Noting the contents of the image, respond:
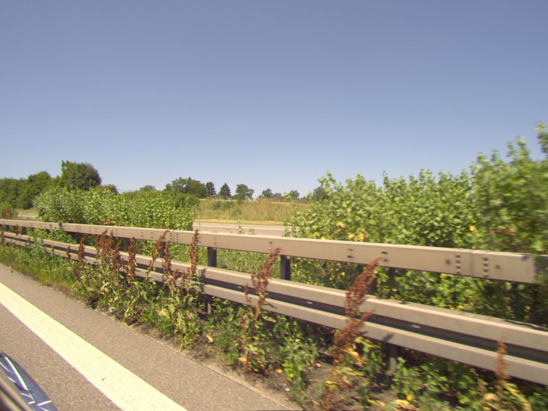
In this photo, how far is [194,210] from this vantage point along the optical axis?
8.56 metres

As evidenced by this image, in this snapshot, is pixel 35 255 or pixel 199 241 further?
pixel 35 255

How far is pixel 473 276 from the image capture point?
2.32 meters

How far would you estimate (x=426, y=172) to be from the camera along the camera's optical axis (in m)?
4.14

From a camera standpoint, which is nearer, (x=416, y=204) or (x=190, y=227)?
(x=416, y=204)

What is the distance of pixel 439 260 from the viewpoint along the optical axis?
2491 mm

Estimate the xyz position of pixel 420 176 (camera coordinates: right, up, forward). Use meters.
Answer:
(1.95, 0.38, 4.48)

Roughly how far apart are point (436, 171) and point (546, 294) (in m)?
2.17

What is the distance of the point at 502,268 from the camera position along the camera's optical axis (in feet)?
7.29

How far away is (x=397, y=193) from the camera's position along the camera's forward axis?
4368 millimetres

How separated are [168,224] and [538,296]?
7.84 meters

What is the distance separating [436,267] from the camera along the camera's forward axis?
8.16ft

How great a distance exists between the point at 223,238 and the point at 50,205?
4.83 meters

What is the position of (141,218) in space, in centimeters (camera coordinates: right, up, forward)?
(-316, -30, 833)

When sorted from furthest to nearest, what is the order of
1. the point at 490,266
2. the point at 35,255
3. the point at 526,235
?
the point at 35,255 → the point at 526,235 → the point at 490,266

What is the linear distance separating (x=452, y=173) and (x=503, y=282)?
1.89m

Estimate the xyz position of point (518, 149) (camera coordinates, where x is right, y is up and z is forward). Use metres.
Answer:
(1.62, 0.36, 2.20)

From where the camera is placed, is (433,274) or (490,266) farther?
(433,274)

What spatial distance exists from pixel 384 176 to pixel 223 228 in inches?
128

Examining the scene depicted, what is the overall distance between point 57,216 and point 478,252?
377 inches

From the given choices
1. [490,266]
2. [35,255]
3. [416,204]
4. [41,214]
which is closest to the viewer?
[490,266]

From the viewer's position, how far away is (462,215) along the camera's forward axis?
78.7ft

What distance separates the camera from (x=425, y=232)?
68.0 ft
